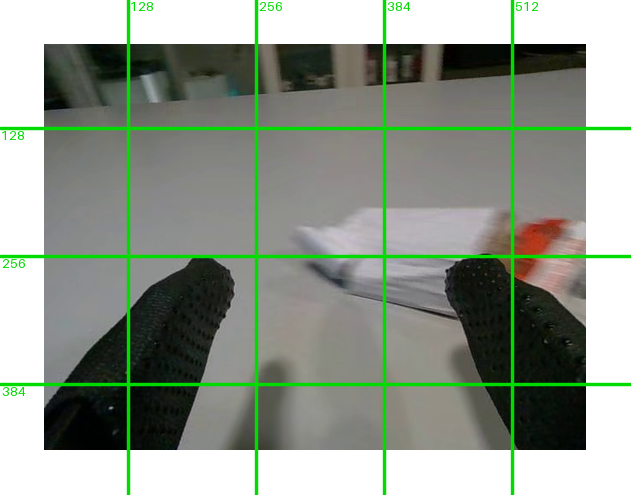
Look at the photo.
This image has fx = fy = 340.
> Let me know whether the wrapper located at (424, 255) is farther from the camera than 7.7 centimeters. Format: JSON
{"result": true}
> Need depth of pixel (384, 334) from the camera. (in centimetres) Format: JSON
{"result_cm": 14.6}
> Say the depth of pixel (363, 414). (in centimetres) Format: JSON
{"result_cm": 11.8}
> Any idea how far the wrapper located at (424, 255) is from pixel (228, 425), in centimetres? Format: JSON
{"result_cm": 10.3}
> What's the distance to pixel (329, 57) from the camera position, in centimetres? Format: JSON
{"result_cm": 130.8}
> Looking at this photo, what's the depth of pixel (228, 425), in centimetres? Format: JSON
{"result_cm": 12.1}
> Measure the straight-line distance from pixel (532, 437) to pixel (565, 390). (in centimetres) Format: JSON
{"result_cm": 1.5}
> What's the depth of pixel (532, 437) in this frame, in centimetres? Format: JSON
{"result_cm": 6.6}
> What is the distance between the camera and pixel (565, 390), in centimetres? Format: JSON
{"result_cm": 5.8}
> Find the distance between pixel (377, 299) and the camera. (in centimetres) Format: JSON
{"result_cm": 15.9}
